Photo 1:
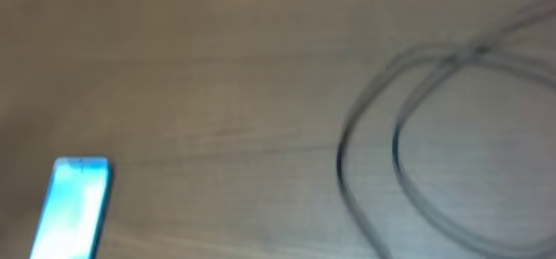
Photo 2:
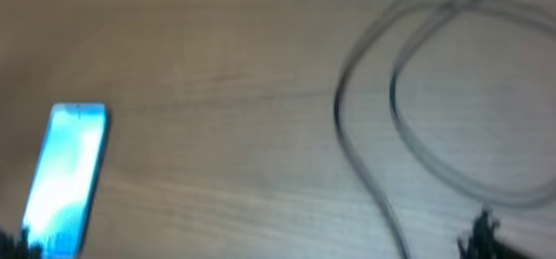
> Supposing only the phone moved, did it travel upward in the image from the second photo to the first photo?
No
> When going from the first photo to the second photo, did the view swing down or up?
Down
